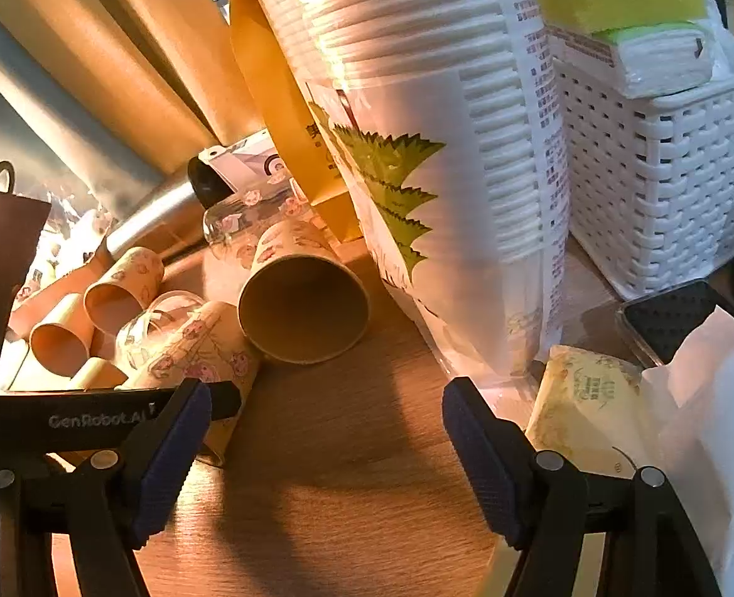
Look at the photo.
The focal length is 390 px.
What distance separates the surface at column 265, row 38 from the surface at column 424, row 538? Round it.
30 cm
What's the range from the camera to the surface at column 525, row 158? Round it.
10 cm
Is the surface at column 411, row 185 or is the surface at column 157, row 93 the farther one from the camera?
The surface at column 157, row 93
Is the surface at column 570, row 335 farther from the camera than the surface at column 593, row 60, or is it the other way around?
The surface at column 570, row 335
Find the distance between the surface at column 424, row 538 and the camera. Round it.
14 cm
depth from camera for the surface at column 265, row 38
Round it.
21 cm
